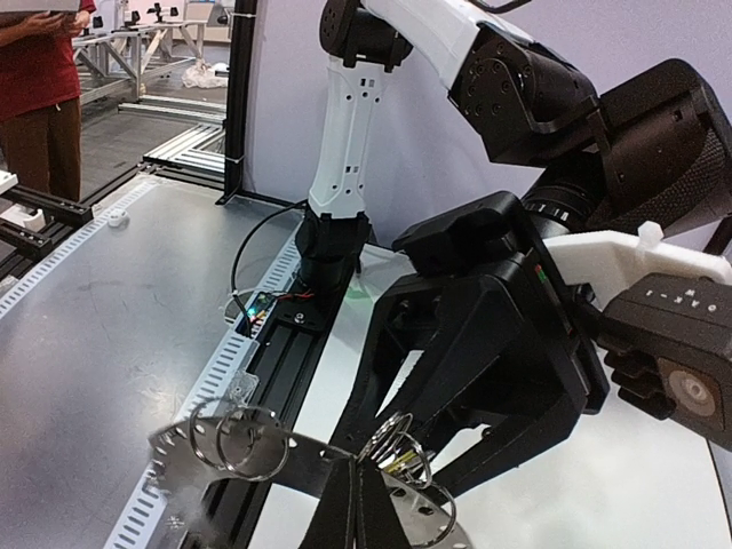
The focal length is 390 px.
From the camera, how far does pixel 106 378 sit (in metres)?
0.397

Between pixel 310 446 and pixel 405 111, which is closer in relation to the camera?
pixel 310 446

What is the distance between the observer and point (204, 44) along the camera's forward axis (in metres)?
4.439

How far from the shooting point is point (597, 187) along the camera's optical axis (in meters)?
0.156

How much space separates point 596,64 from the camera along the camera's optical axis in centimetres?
47.9

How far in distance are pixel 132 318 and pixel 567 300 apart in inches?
20.58

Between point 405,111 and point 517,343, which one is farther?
point 405,111

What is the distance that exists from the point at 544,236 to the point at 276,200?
689mm

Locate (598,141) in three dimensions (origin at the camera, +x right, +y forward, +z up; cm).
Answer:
(11.0, 14.7, 6.1)

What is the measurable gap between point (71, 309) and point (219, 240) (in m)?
0.276

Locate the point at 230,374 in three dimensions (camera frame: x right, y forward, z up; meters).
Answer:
(-0.151, 0.444, -0.119)

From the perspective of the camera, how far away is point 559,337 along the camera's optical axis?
0.115 metres

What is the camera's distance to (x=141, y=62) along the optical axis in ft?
10.956

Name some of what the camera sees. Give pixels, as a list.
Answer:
- hoop (238, 446)

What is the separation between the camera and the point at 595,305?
0.116 meters

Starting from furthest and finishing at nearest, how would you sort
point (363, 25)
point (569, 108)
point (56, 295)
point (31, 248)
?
point (31, 248)
point (56, 295)
point (363, 25)
point (569, 108)

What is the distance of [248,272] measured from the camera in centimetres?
59.6

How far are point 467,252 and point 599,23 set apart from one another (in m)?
0.601
